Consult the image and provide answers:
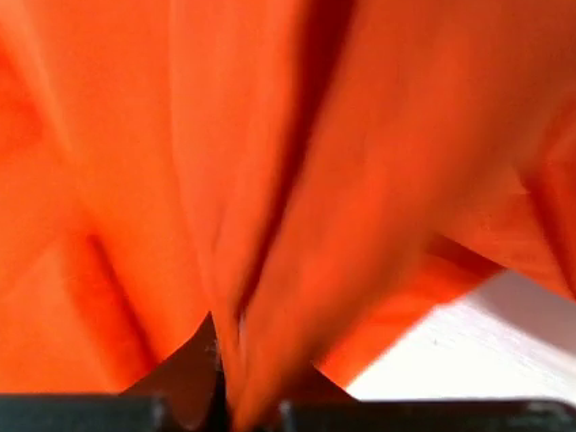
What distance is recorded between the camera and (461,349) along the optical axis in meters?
0.230

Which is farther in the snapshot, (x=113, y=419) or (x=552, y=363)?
(x=552, y=363)

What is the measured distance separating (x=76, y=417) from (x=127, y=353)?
197mm

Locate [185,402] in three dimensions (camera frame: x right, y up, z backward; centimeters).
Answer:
(-1.5, -2.7, -7.5)

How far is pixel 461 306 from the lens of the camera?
0.236 m

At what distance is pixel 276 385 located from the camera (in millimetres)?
84

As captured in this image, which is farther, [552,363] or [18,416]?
[552,363]

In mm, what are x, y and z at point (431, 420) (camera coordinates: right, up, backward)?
(9, -13, -34)

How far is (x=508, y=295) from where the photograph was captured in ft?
0.777

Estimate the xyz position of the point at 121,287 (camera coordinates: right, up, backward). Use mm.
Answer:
(-72, -31, -221)

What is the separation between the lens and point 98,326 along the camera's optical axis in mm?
216

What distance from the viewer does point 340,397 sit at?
0.079 meters

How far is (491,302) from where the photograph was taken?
0.236 metres

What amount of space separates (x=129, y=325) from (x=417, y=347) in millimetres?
124

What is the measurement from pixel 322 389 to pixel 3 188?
0.650 feet

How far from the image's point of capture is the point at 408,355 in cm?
22.8

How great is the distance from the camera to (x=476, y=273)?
234 millimetres

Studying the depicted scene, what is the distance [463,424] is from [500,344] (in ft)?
0.710

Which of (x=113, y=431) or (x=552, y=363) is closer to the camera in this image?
(x=113, y=431)

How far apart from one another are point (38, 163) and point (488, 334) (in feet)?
0.686
